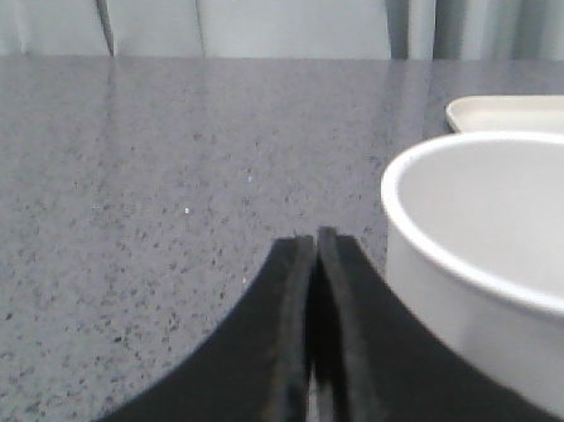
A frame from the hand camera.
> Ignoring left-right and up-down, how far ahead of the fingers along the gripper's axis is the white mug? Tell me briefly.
8.2 centimetres from the fingertips.
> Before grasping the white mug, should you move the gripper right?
yes
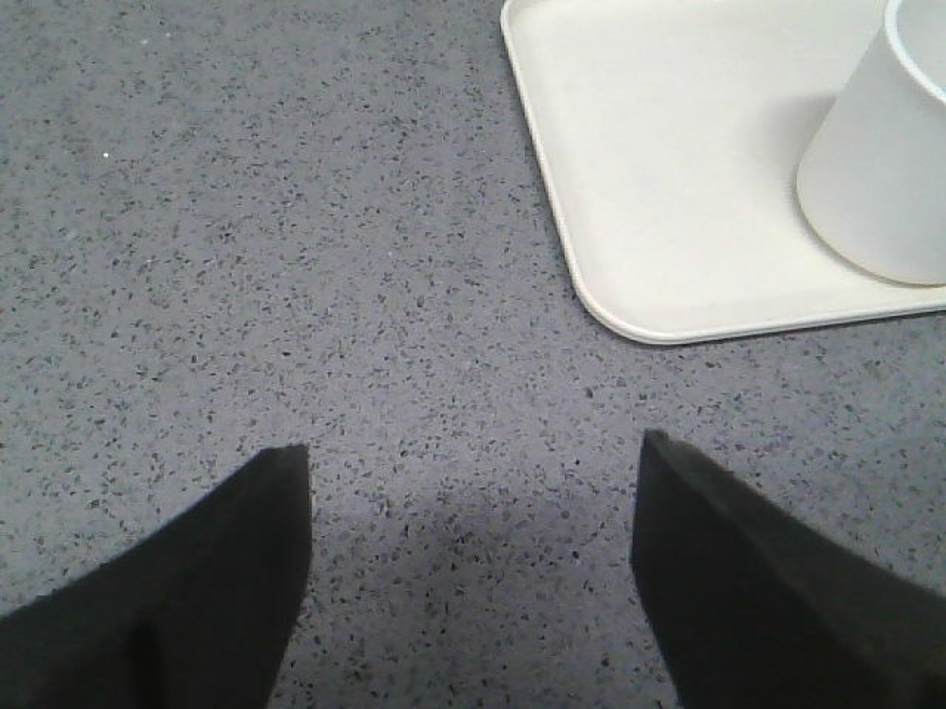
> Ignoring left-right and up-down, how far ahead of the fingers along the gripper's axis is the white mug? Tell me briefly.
17.3 centimetres from the fingertips.
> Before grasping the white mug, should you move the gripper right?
yes
